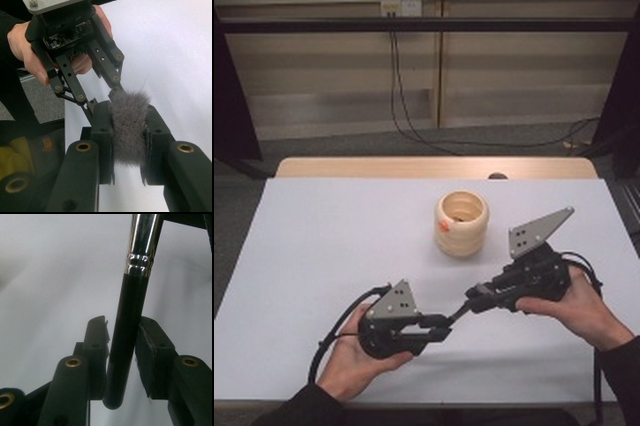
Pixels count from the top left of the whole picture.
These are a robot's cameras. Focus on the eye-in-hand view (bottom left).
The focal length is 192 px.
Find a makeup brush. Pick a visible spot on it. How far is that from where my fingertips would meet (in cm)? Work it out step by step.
Where the fingertips would meet: at (118, 333), depth ≈ 11.4 cm
Makeup brush: at (126, 333), depth ≈ 9.4 cm
Forward = object depth − fingertip depth = 9.4 − 11.4 = -2.0 cm
Right of the fingertips ≈ 0.2 cm
Down from the fingertips ≈ -0.1 cm
Straight-line distance = √(forward² + right² + down²) = √((-2.0)² + 0.2² + (-0.1)²) = 2.0 cm
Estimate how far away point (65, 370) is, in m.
0.066
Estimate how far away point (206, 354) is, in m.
0.197
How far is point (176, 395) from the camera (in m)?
0.070
